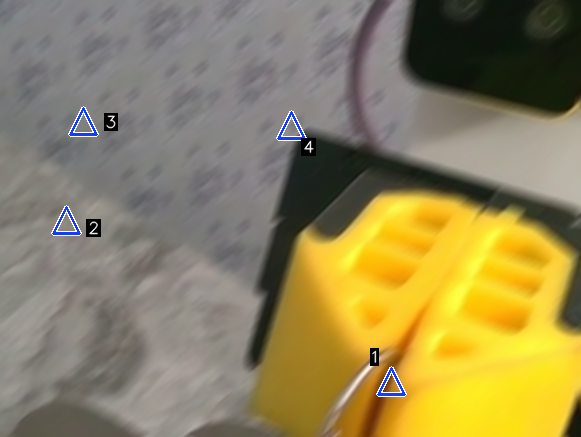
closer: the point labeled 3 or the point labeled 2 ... the point labeled 2
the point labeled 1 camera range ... 9.5 centimetres
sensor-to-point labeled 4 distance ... 73.8 centimetres
